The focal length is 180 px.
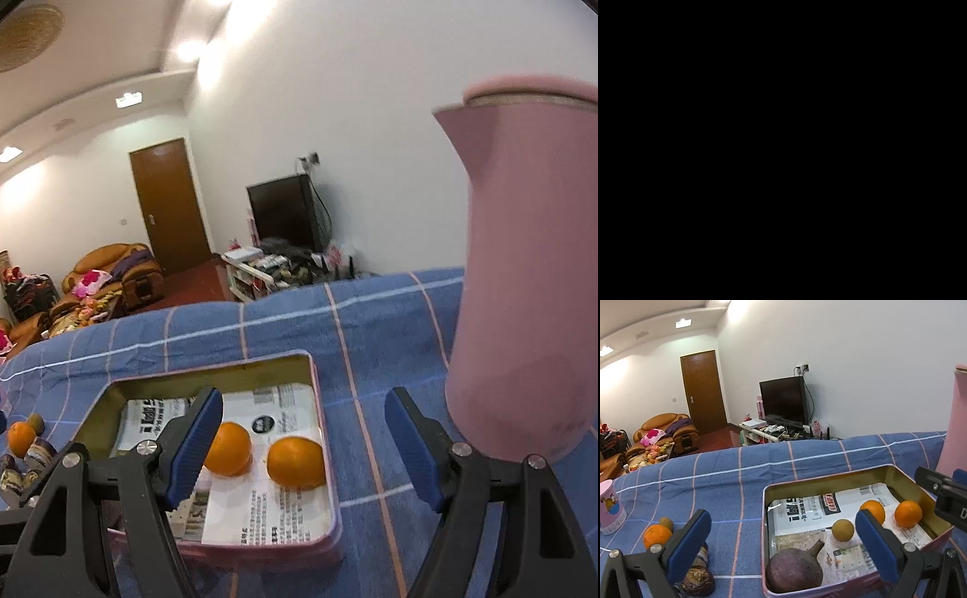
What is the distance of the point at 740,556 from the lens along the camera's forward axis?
17.0cm

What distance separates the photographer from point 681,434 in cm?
278.5

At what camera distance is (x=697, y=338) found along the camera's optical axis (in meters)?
3.329

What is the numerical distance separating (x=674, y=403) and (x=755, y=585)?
4346mm

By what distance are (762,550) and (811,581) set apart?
0.162ft

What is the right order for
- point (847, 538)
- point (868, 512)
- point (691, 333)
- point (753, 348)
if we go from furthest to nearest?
point (691, 333)
point (753, 348)
point (847, 538)
point (868, 512)

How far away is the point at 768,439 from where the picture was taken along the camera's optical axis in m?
1.761

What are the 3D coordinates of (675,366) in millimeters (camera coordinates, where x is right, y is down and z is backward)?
(-2547, -2009, -3240)

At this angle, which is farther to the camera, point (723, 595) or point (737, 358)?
point (737, 358)

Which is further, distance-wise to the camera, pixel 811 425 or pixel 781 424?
pixel 781 424

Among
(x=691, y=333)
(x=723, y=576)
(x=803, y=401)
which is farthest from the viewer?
(x=691, y=333)

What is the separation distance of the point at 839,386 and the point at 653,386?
4.007 metres

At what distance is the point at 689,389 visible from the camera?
3.588m

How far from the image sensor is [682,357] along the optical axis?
327.0 centimetres

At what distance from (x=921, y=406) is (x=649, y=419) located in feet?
15.104

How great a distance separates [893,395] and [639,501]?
50.69 inches

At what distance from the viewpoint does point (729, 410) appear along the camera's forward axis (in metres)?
4.099

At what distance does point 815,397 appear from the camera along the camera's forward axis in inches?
60.97

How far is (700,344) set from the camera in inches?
135.26

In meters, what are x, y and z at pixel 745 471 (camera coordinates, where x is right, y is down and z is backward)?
(-0.063, 0.037, -0.280)

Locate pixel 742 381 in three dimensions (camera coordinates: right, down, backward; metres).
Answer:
(-0.725, -1.220, -2.910)

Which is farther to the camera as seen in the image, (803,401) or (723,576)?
(803,401)

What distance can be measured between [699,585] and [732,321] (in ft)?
12.236
